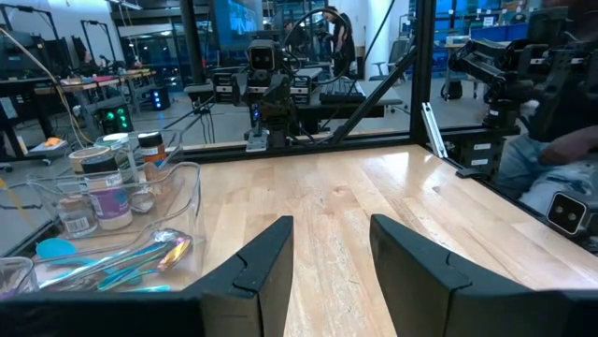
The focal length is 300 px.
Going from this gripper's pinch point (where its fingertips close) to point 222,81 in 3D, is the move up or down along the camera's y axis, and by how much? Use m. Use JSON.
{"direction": "up", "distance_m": 0.187}

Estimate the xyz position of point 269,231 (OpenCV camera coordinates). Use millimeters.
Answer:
(-9, 18, 89)

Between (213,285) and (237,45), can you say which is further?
(237,45)

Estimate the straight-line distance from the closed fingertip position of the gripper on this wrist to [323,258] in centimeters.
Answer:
28.9

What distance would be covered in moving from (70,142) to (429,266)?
453.1 cm

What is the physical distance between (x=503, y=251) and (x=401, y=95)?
54.4 centimetres

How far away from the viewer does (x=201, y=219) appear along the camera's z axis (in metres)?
0.489

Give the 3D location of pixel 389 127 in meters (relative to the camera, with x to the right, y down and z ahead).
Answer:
(0.260, -0.130, 0.898)

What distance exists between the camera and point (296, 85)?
586mm

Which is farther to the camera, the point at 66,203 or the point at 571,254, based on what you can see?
the point at 66,203

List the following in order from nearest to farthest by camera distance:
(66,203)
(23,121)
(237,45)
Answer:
(66,203)
(237,45)
(23,121)

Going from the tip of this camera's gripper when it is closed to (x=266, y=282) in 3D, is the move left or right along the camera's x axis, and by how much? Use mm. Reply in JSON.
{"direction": "left", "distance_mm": 17}

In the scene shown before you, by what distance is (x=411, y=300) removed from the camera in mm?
74

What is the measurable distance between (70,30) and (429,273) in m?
5.542

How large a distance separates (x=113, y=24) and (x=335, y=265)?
5.575 metres

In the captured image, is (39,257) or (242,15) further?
(242,15)

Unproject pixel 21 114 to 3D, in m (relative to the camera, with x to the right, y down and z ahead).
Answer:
(-3.258, -0.662, 3.492)

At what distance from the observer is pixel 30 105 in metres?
3.536

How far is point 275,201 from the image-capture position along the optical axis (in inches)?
21.18

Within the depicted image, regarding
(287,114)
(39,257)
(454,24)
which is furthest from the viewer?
(454,24)

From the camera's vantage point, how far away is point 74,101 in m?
3.661

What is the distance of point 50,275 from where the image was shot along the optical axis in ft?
1.249

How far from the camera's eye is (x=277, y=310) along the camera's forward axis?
0.076 m

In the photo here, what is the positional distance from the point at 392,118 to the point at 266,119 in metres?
0.418

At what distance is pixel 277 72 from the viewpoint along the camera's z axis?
0.580m

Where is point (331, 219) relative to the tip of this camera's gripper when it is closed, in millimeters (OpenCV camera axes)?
(36, 55, 362)

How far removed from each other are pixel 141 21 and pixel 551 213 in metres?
5.475
